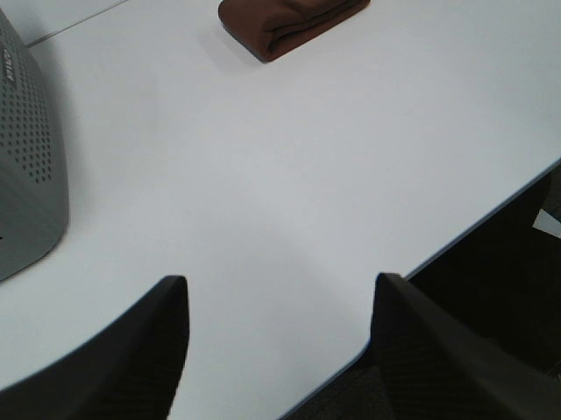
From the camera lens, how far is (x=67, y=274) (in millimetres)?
407

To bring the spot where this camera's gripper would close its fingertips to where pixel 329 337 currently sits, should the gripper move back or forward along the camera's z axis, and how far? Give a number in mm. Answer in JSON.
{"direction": "forward", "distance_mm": 223}

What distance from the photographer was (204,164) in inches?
17.96

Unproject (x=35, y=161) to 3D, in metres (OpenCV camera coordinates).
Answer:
(-0.219, -0.027, 0.393)

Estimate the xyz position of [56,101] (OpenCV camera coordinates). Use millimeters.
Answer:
(-277, -112, 543)

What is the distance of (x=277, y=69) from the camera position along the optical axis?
52.0cm

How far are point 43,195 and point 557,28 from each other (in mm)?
568

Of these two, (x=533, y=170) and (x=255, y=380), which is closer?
(x=255, y=380)

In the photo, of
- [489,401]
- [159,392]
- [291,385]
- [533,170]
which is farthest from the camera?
[533,170]

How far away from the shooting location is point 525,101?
17.51 inches

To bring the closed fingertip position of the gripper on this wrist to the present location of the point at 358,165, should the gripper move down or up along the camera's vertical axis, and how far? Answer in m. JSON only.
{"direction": "up", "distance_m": 0.057}

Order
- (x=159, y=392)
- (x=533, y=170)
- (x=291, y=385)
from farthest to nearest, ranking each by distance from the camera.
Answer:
(x=533, y=170) → (x=291, y=385) → (x=159, y=392)

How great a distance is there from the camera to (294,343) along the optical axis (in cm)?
34.5

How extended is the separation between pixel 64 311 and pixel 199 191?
162mm

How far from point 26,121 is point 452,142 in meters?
0.41

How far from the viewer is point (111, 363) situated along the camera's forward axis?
7.5cm

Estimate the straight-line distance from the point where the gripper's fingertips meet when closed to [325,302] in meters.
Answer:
0.25

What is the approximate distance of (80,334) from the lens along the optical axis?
1.225 feet

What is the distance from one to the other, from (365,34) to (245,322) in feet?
1.22

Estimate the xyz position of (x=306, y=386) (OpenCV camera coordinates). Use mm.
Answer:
(21, 147, 327)

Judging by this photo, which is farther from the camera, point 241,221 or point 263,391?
point 241,221

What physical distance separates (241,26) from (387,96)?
0.666 ft

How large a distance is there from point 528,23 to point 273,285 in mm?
424

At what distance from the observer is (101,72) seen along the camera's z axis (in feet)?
1.84

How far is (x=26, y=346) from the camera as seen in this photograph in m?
0.38

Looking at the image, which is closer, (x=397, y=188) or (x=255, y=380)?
(x=255, y=380)

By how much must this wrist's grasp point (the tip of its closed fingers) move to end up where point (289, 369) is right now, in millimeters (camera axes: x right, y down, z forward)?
(8, 106, 214)
